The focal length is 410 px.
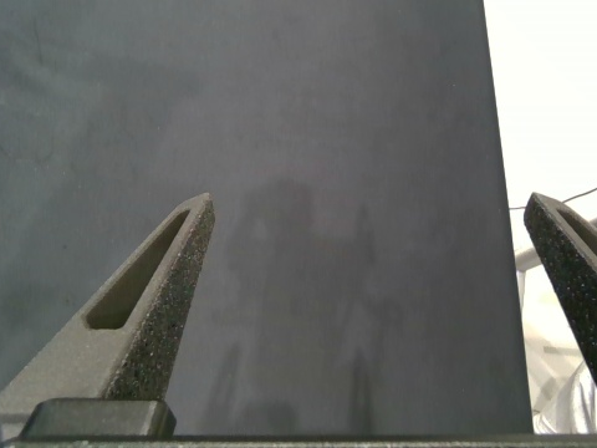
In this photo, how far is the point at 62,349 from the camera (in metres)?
0.08

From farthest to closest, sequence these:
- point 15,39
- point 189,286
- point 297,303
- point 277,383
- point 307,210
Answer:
1. point 15,39
2. point 307,210
3. point 297,303
4. point 277,383
5. point 189,286

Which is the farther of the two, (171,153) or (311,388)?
(171,153)

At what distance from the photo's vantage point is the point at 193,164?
38.1 centimetres

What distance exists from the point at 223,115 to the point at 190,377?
0.24 m

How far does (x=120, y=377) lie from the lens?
7.2cm

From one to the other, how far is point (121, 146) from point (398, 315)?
11.49 inches

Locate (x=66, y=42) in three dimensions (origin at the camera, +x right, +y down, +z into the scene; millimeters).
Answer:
(-225, -177, 412)

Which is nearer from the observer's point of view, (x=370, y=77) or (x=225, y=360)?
(x=225, y=360)

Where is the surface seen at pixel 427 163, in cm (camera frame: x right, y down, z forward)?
(13.4, -6.3, 41.0)

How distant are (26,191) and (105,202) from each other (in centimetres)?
6.2

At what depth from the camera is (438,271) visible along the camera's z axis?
36.9 centimetres

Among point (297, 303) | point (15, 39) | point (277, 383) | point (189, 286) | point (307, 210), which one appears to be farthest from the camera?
point (15, 39)

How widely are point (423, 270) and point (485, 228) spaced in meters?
0.09

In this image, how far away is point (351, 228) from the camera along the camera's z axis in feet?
1.23

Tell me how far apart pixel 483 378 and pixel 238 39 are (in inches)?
16.34

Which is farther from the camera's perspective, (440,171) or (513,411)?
(440,171)

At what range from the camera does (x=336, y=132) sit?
0.41 meters

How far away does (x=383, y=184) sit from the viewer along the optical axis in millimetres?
396

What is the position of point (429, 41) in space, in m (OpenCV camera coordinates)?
(0.159, -0.220, 0.474)

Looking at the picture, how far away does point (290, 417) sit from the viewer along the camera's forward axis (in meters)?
0.31

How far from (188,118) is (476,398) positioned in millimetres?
365

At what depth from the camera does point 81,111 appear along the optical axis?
1.270 ft
